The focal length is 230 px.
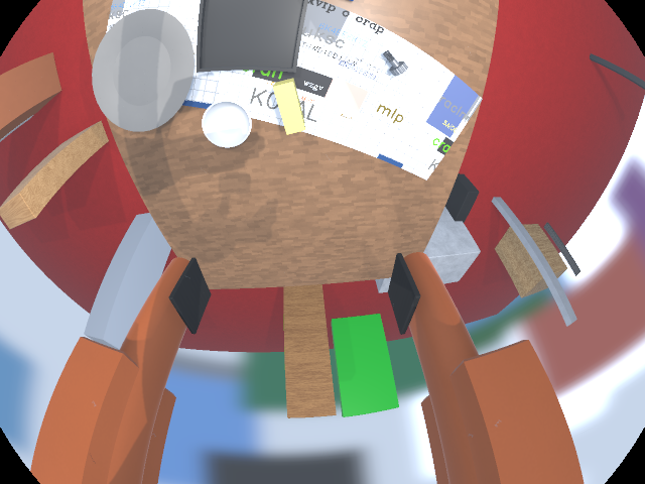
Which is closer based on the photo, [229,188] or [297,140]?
[297,140]

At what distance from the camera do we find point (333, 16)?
0.22 meters

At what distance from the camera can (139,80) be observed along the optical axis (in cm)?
23.1

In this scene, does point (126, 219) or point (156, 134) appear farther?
point (126, 219)

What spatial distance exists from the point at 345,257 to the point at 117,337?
1.31 m

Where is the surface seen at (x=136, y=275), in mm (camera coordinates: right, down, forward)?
(-1178, 214, 1124)

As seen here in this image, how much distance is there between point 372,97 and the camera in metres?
0.33

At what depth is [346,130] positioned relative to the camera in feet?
1.21

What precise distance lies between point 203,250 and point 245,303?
2.08 metres

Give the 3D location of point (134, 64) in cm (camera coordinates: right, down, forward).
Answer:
(-30.9, -29.2, 20.7)

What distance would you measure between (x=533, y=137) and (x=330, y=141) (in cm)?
188.4

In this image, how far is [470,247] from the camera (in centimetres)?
127.5

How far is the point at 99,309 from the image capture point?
2.758ft

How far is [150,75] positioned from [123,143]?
0.16m

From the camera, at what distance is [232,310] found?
2.58 m

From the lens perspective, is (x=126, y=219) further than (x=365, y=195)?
Yes

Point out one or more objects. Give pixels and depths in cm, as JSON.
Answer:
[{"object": "plate", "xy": [147, 74], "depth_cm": 22.9}, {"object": "tray", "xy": [249, 34], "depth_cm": 22.7}, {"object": "block", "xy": [289, 106], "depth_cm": 29.2}, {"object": "bolt", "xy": [395, 66], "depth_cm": 26.8}, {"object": "bowl", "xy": [227, 123], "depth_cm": 33.1}]

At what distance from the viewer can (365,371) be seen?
2.46m
